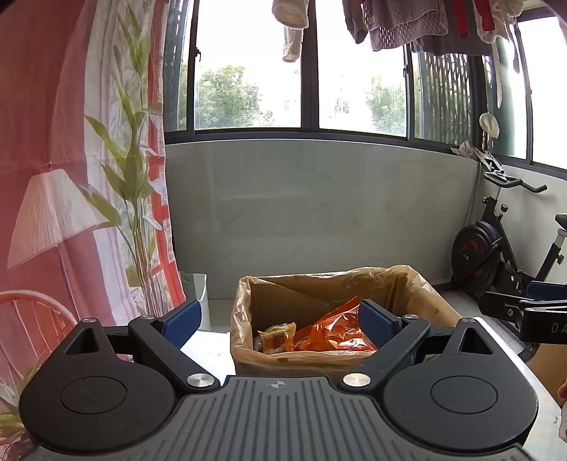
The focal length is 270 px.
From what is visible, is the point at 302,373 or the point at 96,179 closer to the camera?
the point at 302,373

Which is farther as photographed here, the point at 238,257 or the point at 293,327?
the point at 238,257

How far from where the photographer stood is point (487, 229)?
4.219ft

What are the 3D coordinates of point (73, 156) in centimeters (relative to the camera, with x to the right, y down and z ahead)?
(-35.5, -14.6, 34.1)

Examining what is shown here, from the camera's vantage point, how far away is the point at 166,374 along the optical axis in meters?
0.066

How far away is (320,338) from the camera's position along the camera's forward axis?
340mm

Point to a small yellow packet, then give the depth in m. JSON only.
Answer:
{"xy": [276, 335], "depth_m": 0.359}

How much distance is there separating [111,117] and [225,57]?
1.206 meters

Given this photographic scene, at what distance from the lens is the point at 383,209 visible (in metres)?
1.598

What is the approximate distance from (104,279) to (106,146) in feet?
0.909

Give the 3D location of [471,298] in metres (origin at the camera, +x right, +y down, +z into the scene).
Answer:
(1.371, 0.406, 1.475)

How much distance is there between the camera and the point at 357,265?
171.4 centimetres

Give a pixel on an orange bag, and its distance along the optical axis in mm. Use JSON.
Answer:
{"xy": [337, 329], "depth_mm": 343}

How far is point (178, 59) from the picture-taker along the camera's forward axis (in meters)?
1.291

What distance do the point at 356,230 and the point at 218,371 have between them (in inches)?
52.65

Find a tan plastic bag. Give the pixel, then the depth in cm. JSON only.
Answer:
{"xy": [248, 340], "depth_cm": 29.0}

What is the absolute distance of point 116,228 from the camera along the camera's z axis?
0.509 metres

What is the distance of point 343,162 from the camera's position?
4.834 feet

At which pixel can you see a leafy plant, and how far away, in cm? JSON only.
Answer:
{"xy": [132, 199], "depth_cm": 56.9}

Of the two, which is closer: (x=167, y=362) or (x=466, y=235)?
(x=167, y=362)

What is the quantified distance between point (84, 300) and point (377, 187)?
1578mm
